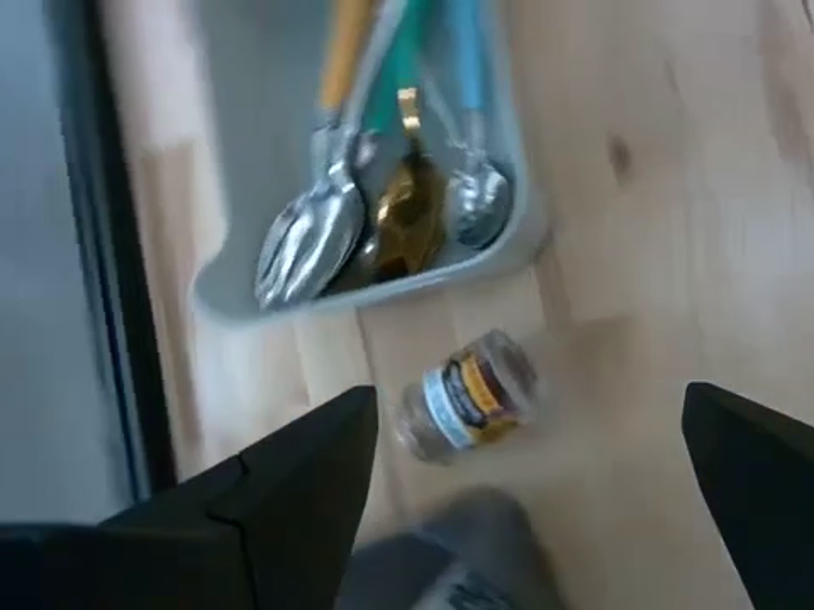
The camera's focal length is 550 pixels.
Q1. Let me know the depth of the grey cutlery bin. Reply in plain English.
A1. Around 0.251 meters.

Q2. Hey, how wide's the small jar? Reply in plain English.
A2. Around 0.037 meters across.

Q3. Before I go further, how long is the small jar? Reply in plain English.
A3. I'd guess 0.064 meters.

